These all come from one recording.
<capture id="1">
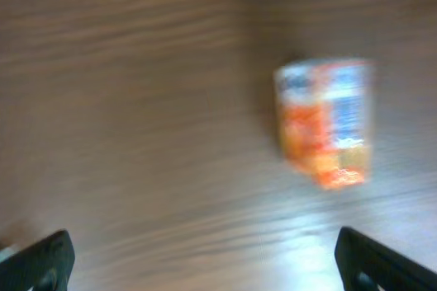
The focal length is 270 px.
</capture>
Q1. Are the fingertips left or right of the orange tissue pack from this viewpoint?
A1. left

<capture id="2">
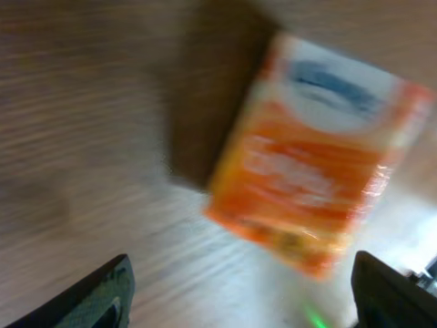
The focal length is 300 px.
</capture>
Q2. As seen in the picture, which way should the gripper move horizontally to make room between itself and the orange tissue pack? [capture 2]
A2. left

